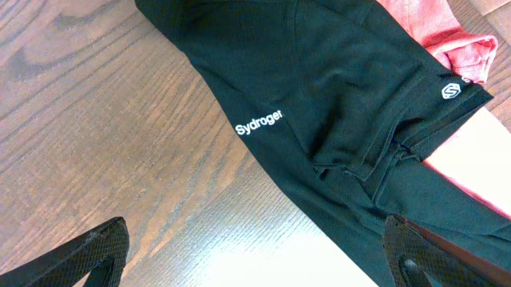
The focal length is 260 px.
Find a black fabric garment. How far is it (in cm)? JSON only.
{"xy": [343, 104], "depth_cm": 29.1}
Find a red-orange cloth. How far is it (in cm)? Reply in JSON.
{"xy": [464, 50], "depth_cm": 28.8}
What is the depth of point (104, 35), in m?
0.31
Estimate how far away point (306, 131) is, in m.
0.30
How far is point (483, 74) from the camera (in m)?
0.29
